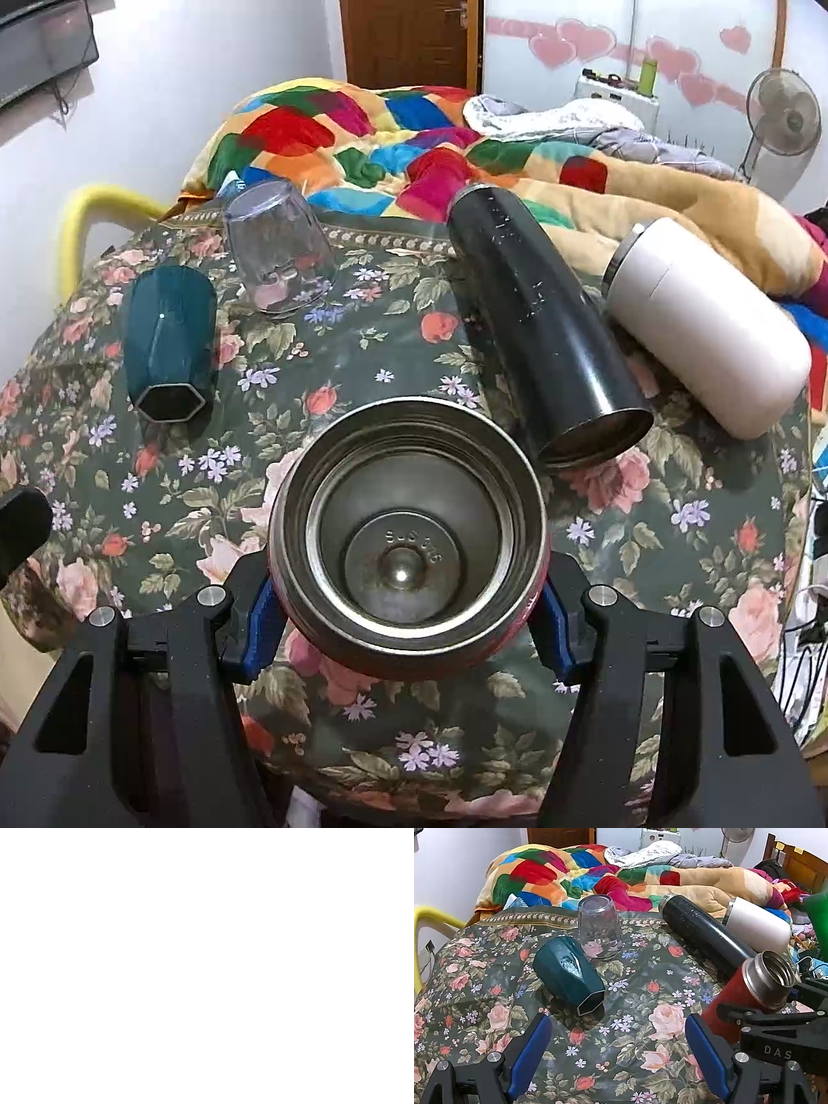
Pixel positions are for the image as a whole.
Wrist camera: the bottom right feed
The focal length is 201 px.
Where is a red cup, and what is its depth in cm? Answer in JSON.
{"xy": [747, 995], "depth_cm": 14.0}
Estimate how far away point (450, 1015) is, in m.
0.257
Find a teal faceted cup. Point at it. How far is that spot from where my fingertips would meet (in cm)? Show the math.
Where the fingertips would meet: pixel (617, 1016), depth ≈ 13.1 cm
Teal faceted cup: pixel (569, 975), depth ≈ 21.7 cm
Ahead = object depth − fingertip depth = 21.7 − 13.1 = 8.6 cm
Right of the fingertips ≈ -5.4 cm
Down from the fingertips ≈ -2.2 cm
Total distance = √(ahead² + right² + down²) = √(8.6² + (-5.4)² + (-2.2)²) = 10.4 cm
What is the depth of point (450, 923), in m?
0.948
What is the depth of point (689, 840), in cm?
177.8
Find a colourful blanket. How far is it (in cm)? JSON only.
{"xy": [585, 874], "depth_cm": 80.0}
